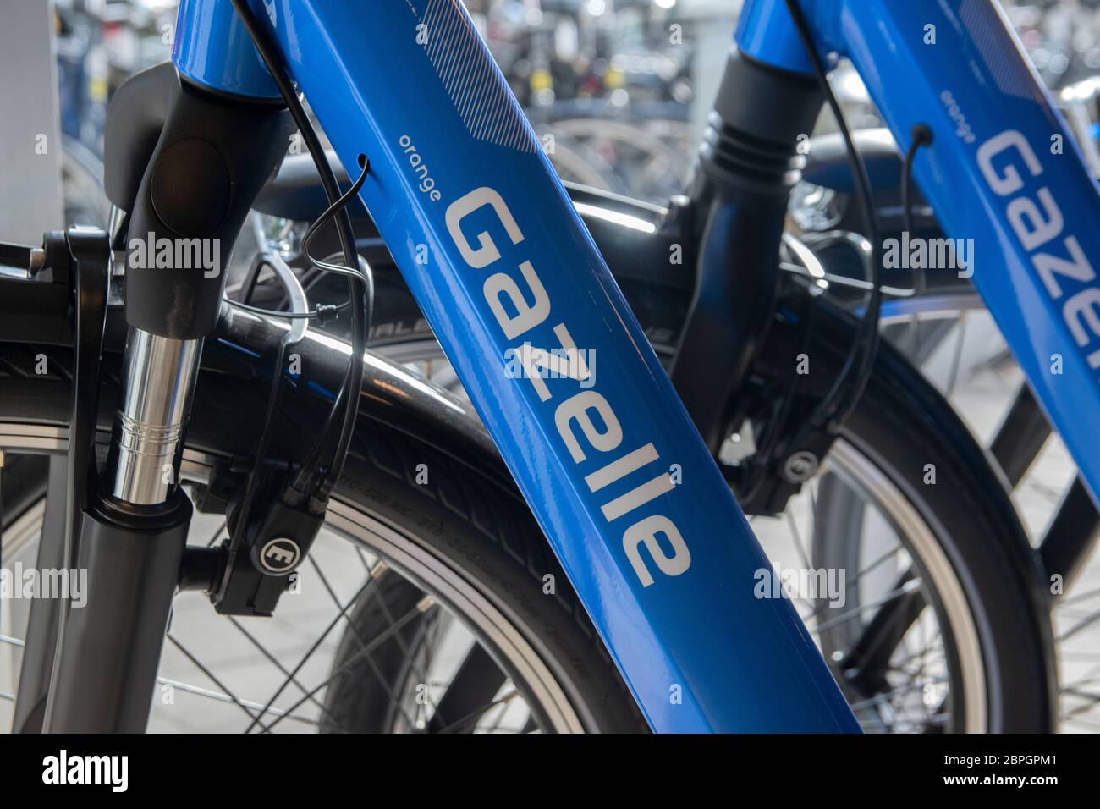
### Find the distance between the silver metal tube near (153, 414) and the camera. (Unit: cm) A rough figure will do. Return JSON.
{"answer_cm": 69}

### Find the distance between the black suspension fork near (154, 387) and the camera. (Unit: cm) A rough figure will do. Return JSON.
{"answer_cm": 69}

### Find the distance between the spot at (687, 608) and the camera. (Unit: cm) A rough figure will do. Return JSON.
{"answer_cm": 70}

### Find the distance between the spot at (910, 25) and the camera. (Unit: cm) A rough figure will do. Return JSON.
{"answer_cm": 84}

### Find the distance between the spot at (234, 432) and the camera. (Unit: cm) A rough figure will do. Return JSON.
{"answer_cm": 75}

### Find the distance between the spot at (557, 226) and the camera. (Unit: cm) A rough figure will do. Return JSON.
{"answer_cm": 68}

